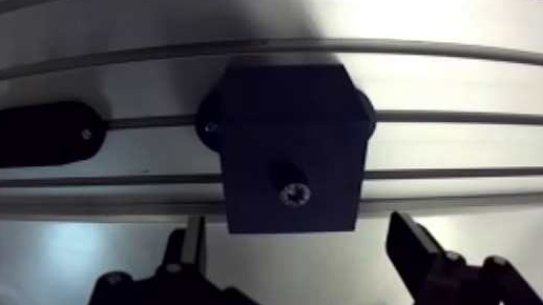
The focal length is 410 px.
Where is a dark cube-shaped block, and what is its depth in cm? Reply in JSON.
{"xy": [294, 146], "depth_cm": 19.6}
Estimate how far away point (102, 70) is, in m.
0.251
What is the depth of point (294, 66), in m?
0.237
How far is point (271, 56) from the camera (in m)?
0.238
